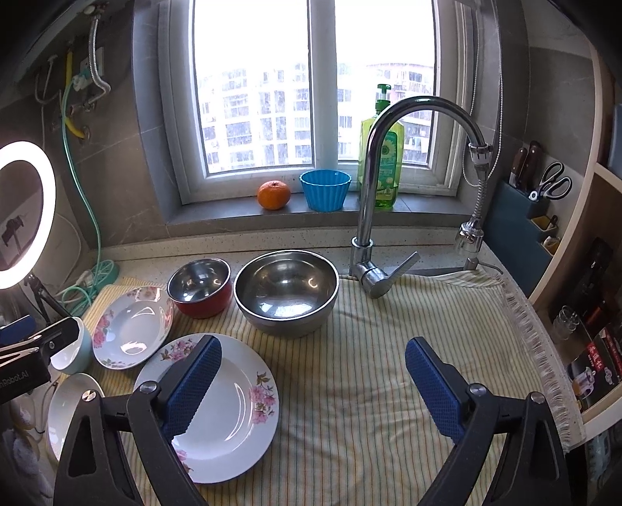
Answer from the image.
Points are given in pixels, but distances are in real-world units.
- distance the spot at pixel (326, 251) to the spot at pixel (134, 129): 52 cm
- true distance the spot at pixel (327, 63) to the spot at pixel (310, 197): 33 cm
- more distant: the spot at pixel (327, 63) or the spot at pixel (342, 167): the spot at pixel (342, 167)
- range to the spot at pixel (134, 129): 34 cm
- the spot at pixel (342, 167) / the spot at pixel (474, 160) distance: 37 cm
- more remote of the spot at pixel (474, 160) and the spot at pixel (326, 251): the spot at pixel (326, 251)
